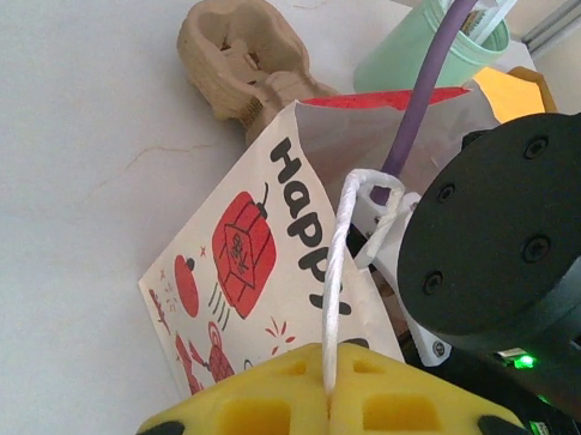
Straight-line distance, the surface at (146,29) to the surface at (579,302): 48cm.
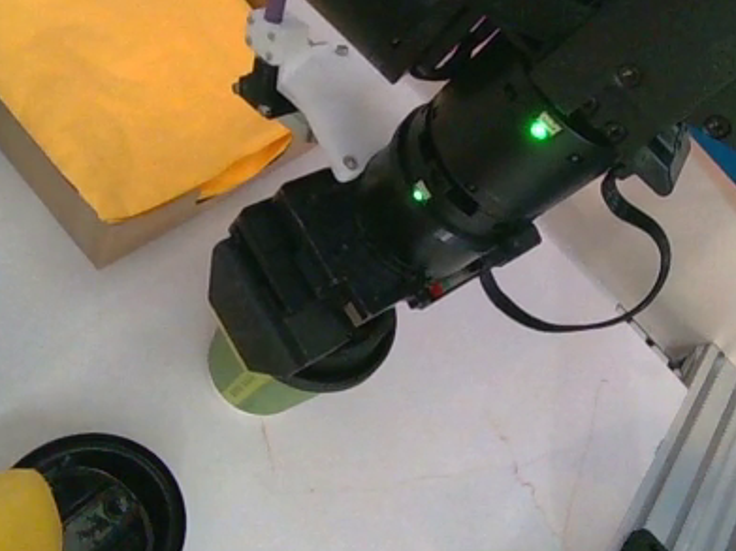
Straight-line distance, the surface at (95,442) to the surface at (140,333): 9cm.
